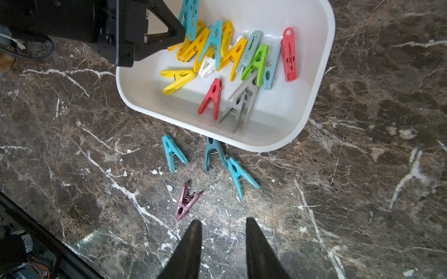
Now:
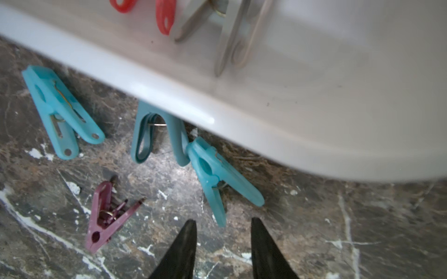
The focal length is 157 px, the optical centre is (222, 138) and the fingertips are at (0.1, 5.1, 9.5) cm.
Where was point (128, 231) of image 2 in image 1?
[193, 210]
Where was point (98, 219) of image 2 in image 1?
[182, 200]
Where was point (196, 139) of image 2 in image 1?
[230, 157]
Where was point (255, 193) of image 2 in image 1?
[255, 183]
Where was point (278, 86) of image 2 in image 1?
[258, 134]
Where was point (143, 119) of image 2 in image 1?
[208, 151]
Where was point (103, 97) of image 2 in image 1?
[188, 144]
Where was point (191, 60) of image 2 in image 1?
[224, 128]
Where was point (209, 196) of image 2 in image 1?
[236, 184]
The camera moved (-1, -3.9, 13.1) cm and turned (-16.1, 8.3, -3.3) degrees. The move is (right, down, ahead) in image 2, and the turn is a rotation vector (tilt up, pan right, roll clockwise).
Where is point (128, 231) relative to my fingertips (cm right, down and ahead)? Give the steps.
Same point in image 1: (193, 210)
Lens distortion: small
With the camera's turn undone = (193, 210) rotated by (16.1, -8.3, 3.3) degrees = (169, 161)
Disparity in y = 161 − 231 = -70 px
Pixels from centre = 161 − 138 = 23 px
Depth = (focal length × move down − pixels from centre × move ahead) ÷ disparity = (157 × (-3.9) − 23 × 13.1) ÷ (-70) = (-612.3 − 301.3) ÷ (-70) = -913.6 ÷ (-70) = 13.1 cm
Right of the camera ≈ -8.0 cm
Down from the camera ≈ 7.3 cm
From the fingertips = (right, down, depth) − fingertips = (-8.0, 7.3, 13.1) − (0.1, 5.1, 9.5) = (-8.1, 2.2, 3.6) cm
Would closing now pinch that exact spot? no
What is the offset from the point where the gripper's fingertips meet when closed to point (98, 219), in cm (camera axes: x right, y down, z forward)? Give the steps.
Same point in image 1: (182, 200)
Lens distortion: small
With the camera's turn undone = (182, 200) rotated by (16.1, -8.3, 3.3) degrees = (158, 152)
Disparity in y = 152 − 219 = -67 px
Pixels from centre = 152 − 138 = 14 px
Depth = (focal length × move down − pixels from centre × move ahead) ÷ disparity = (157 × (-3.9) − 14 × 13.1) ÷ (-67) = (-612.3 − 183.4) ÷ (-67) = -795.7 ÷ (-67) = 11.9 cm
Right of the camera ≈ -9.5 cm
Down from the camera ≈ 5.7 cm
From the fingertips = (right, down, depth) − fingertips = (-9.5, 5.7, 11.9) − (0.1, 5.1, 9.5) = (-9.6, 0.6, 2.4) cm
Would closing now pinch that exact spot? no
